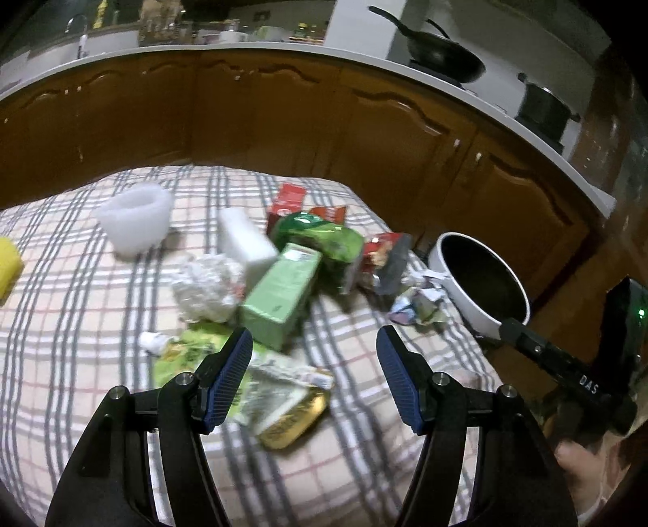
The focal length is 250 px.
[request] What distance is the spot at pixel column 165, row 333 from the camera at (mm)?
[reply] ~176 mm
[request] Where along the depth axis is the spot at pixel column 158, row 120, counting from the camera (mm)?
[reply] ~978 mm
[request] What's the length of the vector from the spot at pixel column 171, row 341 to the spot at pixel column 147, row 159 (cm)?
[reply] ~139 cm
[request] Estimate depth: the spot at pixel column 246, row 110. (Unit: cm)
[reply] ~90 cm
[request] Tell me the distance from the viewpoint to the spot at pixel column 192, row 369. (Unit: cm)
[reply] ~14 cm
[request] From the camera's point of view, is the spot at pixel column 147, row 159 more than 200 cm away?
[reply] nope
